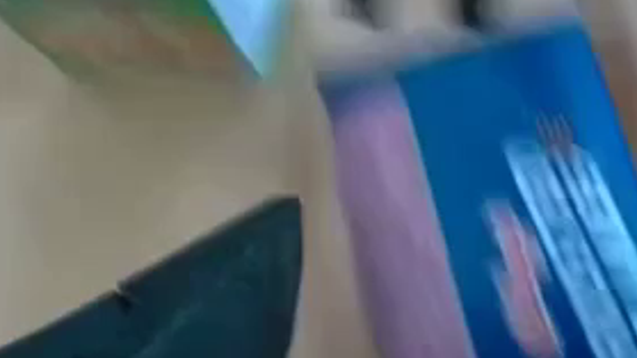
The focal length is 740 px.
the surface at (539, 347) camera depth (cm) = 9.6
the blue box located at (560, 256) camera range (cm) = 9.8
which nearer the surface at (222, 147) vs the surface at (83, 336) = surface at (83, 336)
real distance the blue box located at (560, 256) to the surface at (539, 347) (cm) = 1.2
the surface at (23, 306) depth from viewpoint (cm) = 23.7
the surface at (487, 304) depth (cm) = 9.9
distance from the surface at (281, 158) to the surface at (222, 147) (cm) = 1.9
